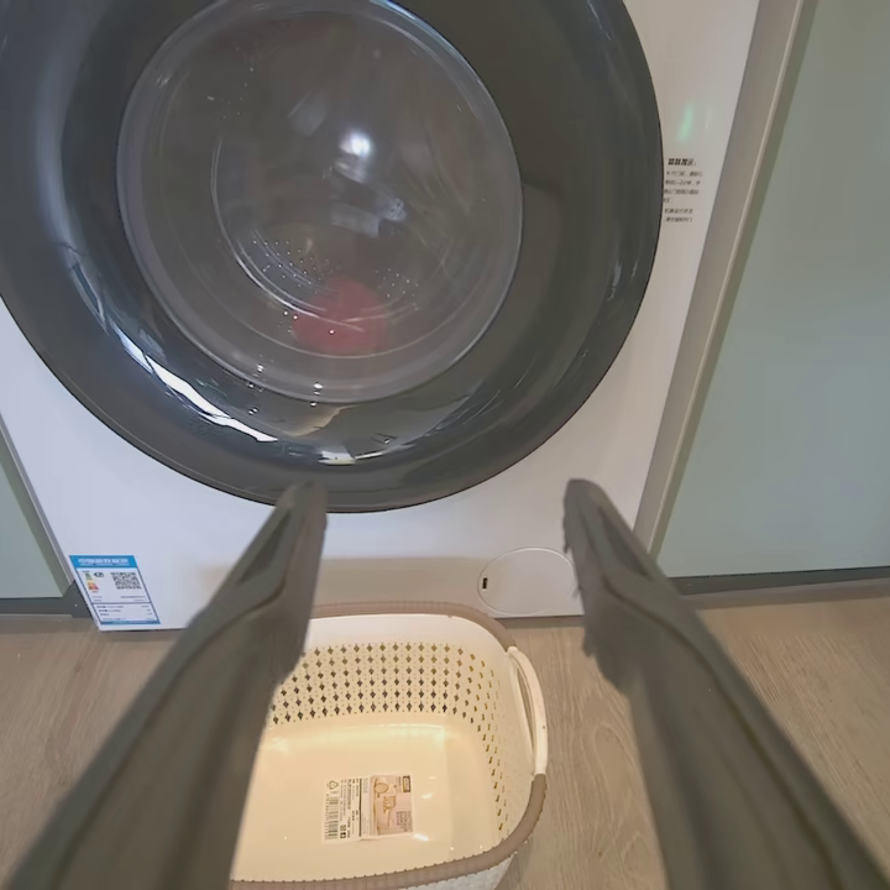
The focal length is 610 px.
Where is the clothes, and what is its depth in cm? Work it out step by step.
Pixel: (343, 314)
Endpoints: (312, 308), (387, 333)
Apparent span = sqrt((387 - 312)^2 + (333 - 308)^2) = 79 px
True span: about 6.6 cm
Distance from the camera = focal length * true span / apparent span = 610 * 6.6 / 79 = 51.0 cm
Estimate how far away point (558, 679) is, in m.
0.68
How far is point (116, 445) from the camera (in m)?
0.54
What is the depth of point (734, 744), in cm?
6.1
